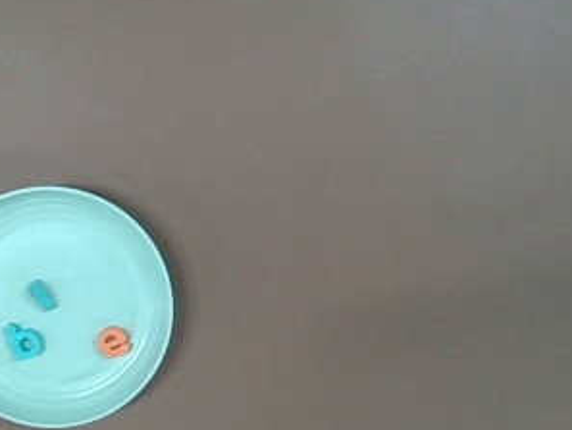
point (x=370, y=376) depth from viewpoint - 641 mm.
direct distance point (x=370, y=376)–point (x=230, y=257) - 155 mm.
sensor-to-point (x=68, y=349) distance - 598 mm.
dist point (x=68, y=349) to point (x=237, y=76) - 264 mm.
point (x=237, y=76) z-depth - 602 mm.
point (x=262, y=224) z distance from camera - 617 mm.
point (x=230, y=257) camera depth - 616 mm.
